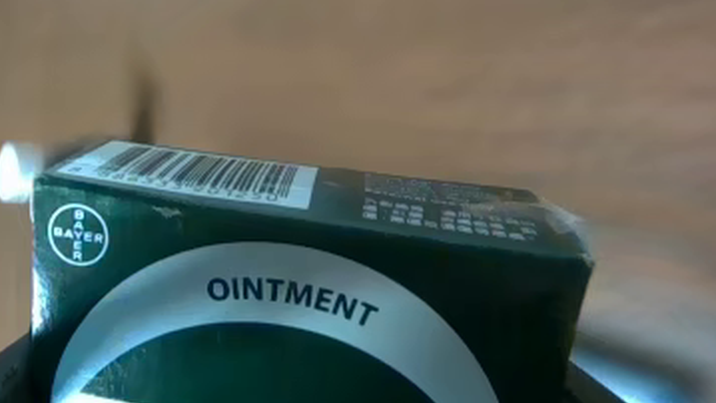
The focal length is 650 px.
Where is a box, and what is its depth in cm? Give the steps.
Pixel: (304, 320)
Edge pixels: (32, 323), (575, 323)
Span in pixels = 575 − 32 = 543 px
Real span ≈ 6.3 cm
Depth = focal length × real span / span in pixels = 650 × 6.3 / 543 = 7.5 cm
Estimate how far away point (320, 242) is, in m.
0.071
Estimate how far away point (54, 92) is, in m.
0.646
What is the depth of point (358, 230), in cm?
7.1
